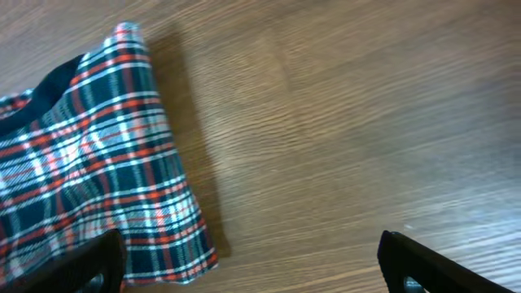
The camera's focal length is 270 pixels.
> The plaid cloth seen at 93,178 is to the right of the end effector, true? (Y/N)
N
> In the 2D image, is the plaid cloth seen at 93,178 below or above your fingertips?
above
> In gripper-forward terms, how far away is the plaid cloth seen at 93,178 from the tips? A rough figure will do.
5 in
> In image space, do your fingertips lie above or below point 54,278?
above
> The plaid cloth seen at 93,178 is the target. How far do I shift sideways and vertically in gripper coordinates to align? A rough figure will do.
6 in to the left, then 2 in down
